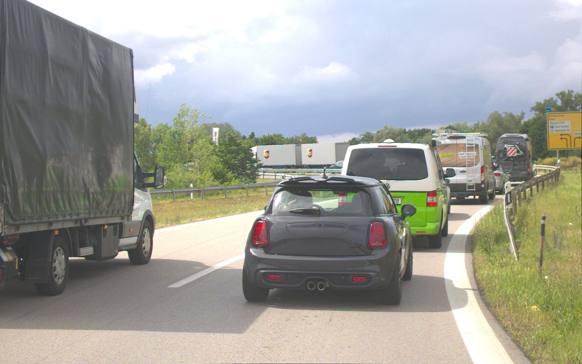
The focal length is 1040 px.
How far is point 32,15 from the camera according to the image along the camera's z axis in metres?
10.8

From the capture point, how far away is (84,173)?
12.4 m

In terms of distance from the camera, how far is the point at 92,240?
13.3 m

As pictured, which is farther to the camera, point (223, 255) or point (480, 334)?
point (223, 255)

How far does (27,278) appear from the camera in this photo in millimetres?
11459

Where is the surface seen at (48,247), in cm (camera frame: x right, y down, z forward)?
(-270, 78, 1169)

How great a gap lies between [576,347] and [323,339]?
7.14ft

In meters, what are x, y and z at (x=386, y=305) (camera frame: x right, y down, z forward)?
(1.05, 1.35, 11.16)

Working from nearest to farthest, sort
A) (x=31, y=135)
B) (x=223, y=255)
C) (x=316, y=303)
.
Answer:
(x=31, y=135) → (x=316, y=303) → (x=223, y=255)

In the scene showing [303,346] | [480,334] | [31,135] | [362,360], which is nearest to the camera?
[362,360]

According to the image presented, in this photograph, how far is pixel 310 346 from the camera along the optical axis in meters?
8.89

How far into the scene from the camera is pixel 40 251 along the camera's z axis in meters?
11.5

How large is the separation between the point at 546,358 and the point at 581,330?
1113 millimetres

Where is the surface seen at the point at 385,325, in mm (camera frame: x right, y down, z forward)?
(934, 1414, 10035)

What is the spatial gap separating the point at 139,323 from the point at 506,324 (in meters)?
3.64

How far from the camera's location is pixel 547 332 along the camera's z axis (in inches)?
370

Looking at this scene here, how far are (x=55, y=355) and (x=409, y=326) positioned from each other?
3428 millimetres

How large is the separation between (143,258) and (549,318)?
23.1ft

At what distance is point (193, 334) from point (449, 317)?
278 centimetres

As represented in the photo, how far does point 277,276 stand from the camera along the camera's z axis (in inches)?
435

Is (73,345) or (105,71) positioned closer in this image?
(73,345)

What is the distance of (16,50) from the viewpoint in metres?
10.4

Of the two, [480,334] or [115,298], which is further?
[115,298]
